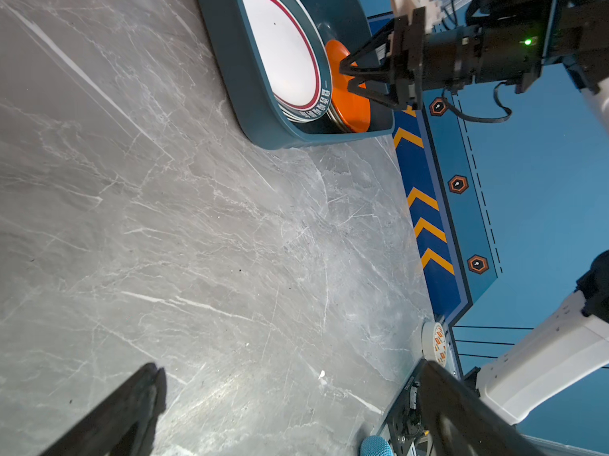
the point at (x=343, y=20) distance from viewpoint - 0.50 m
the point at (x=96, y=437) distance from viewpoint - 0.06 m
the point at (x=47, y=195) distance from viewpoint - 0.17 m
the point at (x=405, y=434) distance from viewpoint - 0.45 m
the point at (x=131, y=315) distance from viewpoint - 0.19 m
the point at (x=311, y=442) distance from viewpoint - 0.31 m
